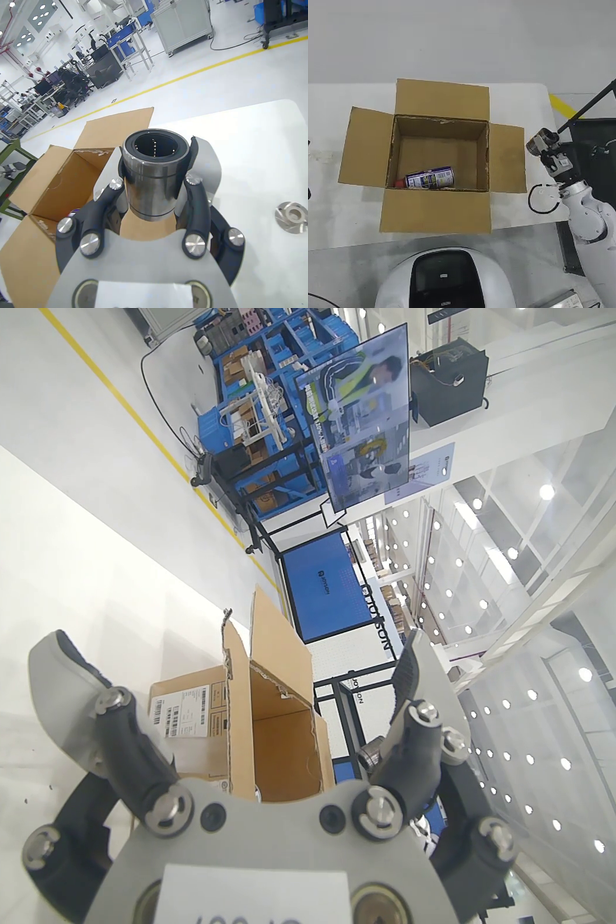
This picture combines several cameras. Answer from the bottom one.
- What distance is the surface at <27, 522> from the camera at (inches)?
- Around 10.8 inches.
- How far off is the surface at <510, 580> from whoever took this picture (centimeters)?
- Maybe 481.3 centimeters.
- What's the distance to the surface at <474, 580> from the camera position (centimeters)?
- The depth is 551.2 centimeters.
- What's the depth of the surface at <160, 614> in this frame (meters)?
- Approximately 0.444 meters.
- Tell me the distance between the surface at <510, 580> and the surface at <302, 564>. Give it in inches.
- Best guess: 136.2 inches.
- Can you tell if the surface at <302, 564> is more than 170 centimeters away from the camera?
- Yep
